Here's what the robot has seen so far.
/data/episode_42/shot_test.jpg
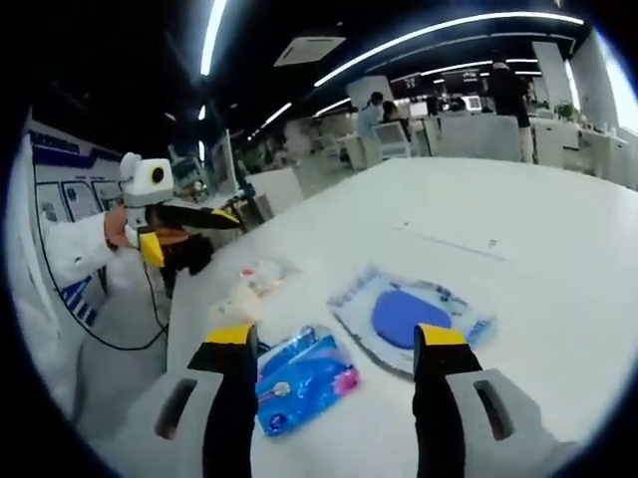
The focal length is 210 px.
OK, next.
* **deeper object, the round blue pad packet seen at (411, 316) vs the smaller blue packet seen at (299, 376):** the round blue pad packet
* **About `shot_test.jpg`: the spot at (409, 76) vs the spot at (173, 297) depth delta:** 1.991 m
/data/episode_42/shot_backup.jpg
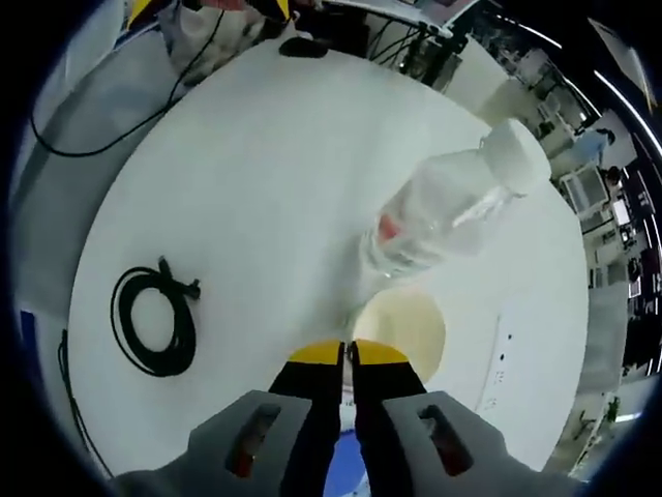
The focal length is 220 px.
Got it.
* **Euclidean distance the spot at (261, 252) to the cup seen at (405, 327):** 0.141 m
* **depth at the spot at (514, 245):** 0.285 m
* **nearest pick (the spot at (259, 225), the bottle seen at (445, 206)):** the bottle seen at (445, 206)
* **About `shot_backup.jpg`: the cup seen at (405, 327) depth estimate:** 0.122 m
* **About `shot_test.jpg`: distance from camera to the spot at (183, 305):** 0.438 m
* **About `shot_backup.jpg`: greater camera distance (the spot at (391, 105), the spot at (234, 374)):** the spot at (391, 105)
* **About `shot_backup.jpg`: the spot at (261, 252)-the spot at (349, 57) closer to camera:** the spot at (261, 252)
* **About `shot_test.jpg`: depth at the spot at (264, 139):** 4.622 m
